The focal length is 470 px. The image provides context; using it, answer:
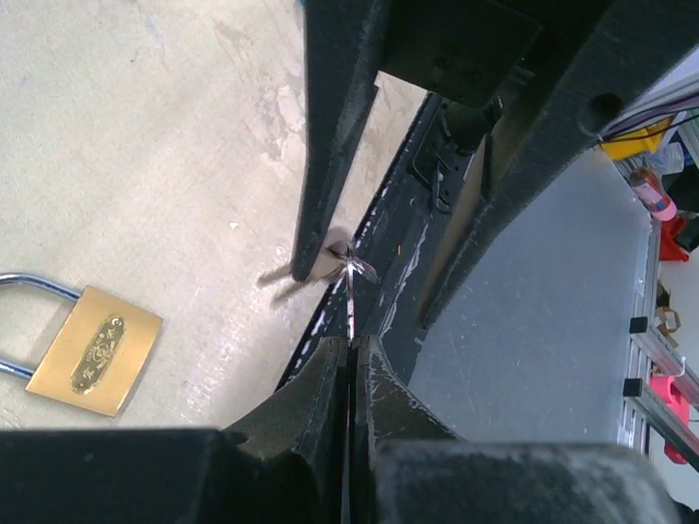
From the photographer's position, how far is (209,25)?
0.40 m

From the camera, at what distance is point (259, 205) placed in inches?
15.49

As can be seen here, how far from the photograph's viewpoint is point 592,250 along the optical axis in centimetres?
71.6

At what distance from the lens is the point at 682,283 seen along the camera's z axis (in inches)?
103.92

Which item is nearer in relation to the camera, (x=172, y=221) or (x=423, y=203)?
(x=172, y=221)

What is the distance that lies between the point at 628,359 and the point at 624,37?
2.523 ft

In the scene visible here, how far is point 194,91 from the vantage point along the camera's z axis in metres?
0.38

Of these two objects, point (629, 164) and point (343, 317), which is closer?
point (343, 317)

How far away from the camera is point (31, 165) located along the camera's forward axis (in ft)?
0.99

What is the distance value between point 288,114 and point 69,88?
17.1cm

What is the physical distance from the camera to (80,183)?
318 mm

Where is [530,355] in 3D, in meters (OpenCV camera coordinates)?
(0.223, 0.115, 0.563)

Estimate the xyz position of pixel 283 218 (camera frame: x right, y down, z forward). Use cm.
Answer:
(-5.6, -3.7, 40.6)

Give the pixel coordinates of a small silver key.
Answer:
[350,319]

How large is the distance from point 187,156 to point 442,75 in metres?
0.27

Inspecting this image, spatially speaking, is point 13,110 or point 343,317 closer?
point 13,110

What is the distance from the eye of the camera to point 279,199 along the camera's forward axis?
407 mm

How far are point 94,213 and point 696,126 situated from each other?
4.564 feet
